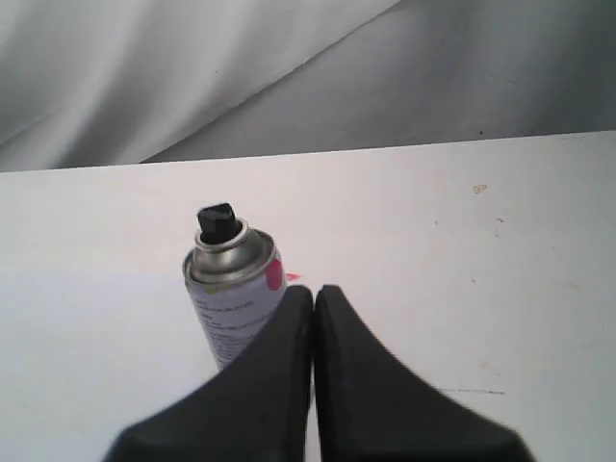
the spray can camera distance (cm) = 26.9
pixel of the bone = Not in view.
